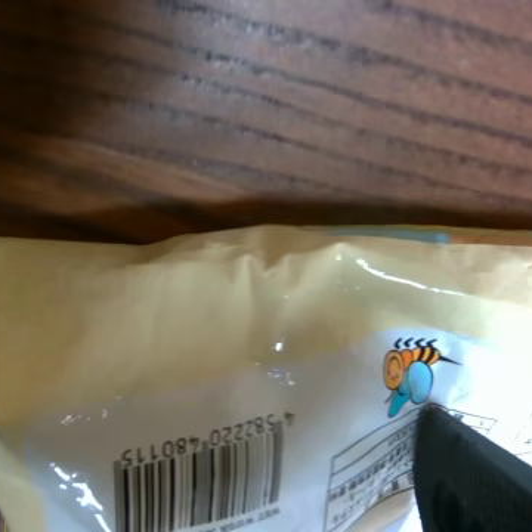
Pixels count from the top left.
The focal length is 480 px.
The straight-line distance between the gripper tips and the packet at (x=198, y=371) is 2.4 cm.
